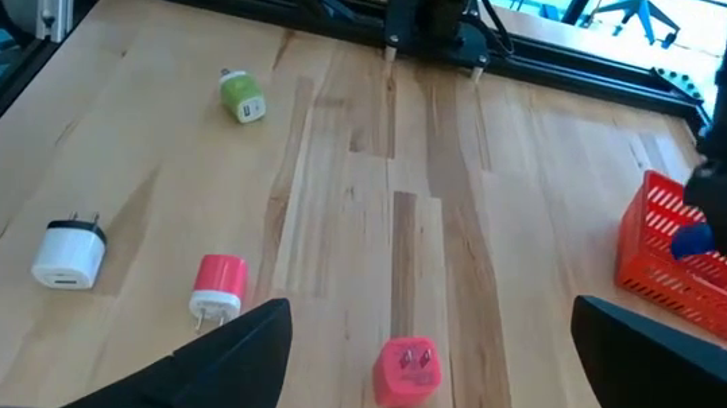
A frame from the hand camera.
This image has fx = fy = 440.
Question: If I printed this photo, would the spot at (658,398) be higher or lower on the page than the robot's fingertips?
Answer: lower

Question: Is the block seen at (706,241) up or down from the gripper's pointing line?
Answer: down

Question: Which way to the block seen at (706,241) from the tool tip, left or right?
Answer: right

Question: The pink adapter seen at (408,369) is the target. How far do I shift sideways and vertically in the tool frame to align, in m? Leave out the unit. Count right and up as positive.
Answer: [-0.006, -0.109]

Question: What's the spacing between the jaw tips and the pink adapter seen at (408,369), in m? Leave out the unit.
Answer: 0.164

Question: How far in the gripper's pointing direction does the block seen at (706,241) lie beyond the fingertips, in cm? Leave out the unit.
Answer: 24.7

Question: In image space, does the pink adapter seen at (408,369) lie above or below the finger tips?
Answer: below

